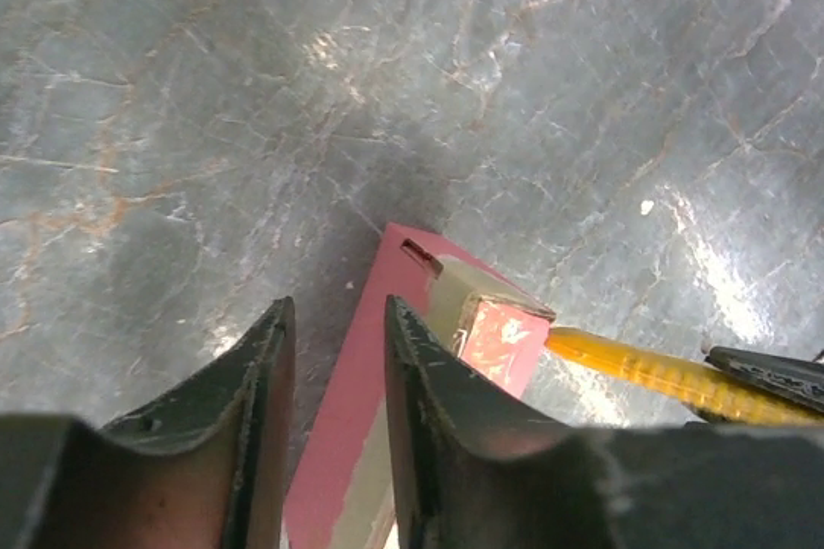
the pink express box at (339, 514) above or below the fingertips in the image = Below.
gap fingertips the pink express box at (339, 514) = 81 mm.
